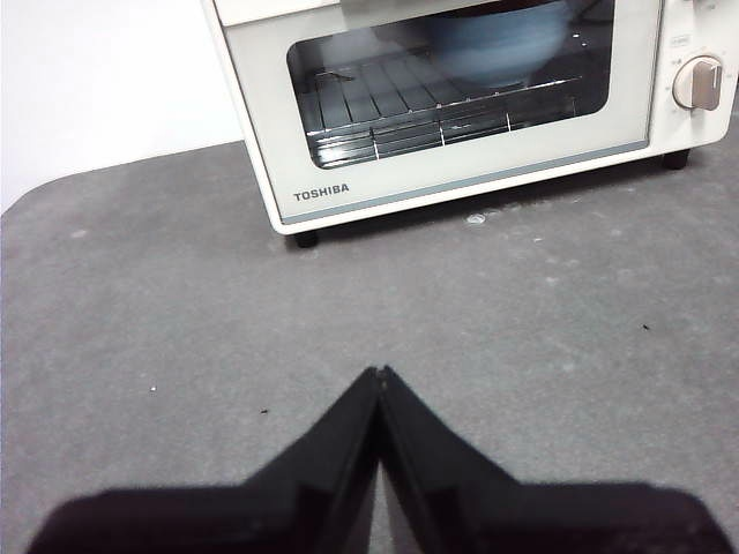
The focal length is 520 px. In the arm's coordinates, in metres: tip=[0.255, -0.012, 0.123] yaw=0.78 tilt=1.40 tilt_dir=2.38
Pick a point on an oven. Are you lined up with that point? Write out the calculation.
Oven: at (461, 114)
Where the gripper would land if lowered vertically: below the picture
Gap right in the picture: about 0.059 m
Gap up in the picture: about 0.287 m
Picture right, in the arm's axes = (cos(yaw), sin(yaw)) = (cos(0.78), sin(0.78)) = (0.711, 0.703)
Picture up, in the arm's axes = (-sin(yaw), cos(yaw)) = (-0.703, 0.711)
Move = gap right * picture right + gap up * picture up = 0.059 * (0.711, 0.703) + 0.287 * (-0.703, 0.711) = (-0.160, 0.246) m
Goal = tip + move = (0.255, -0.012) + (-0.160, 0.246) = (0.095, 0.234) m
Length of the move = sqrt((-0.160)^2 + 0.246^2) = 0.293 m
Lined up (within 0.02 m)? 0.293 >= 0.02, so no
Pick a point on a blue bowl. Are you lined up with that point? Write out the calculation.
Blue bowl: at (500, 35)
Where the gripper would land if lowered vertically: below the picture
Gap right in the picture: about 0.090 m
Gap up in the picture: about 0.291 m
Picture right, in the arm's axes = (cos(yaw), sin(yaw)) = (cos(0.78), sin(0.78)) = (0.711, 0.703)
Picture up, in the arm's axes = (-sin(yaw), cos(yaw)) = (-0.703, 0.711)
Move = gap right * picture right + gap up * picture up = 0.090 * (0.711, 0.703) + 0.291 * (-0.703, 0.711) = (-0.141, 0.270) m
Goal = tip + move = (0.255, -0.012) + (-0.141, 0.270) = (0.114, 0.258) m
Length of the move = sqrt((-0.141)^2 + 0.270^2) = 0.305 m
Lined up (within 0.02 m)? 0.305 >= 0.02, so no
